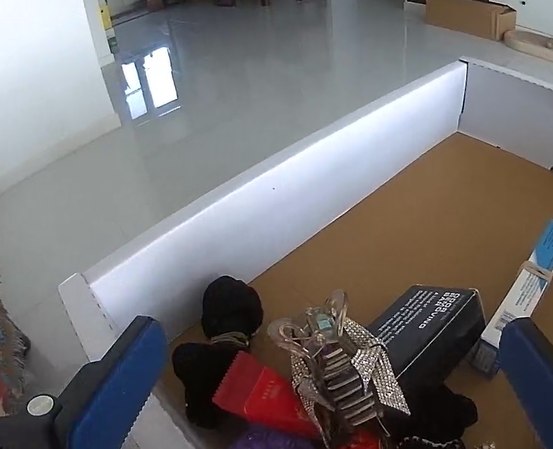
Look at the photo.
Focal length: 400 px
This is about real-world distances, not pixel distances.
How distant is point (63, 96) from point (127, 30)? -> About 2.84 m.
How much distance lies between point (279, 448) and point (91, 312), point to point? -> About 0.13 m.
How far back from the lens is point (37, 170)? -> About 1.67 m.
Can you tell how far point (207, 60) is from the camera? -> About 2.53 m.
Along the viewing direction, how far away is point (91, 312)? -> About 0.20 m.
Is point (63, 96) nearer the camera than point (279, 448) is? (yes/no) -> No.
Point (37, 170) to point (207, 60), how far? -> About 1.39 m.
